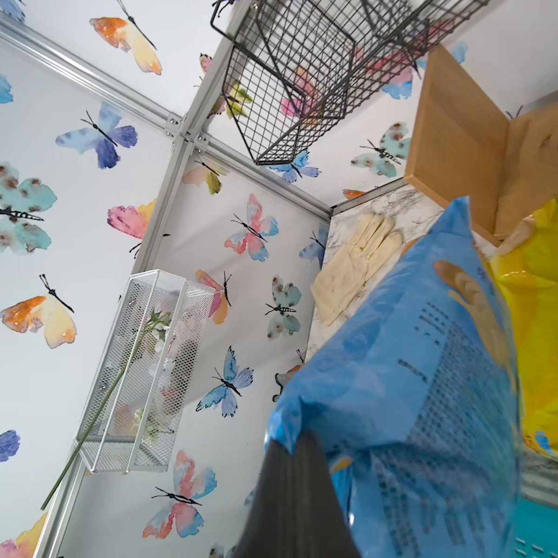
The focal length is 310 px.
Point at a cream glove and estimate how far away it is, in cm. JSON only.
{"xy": [371, 245], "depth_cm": 63.0}
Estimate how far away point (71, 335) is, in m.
0.558
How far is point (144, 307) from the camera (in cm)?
56.8
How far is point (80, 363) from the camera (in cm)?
55.8
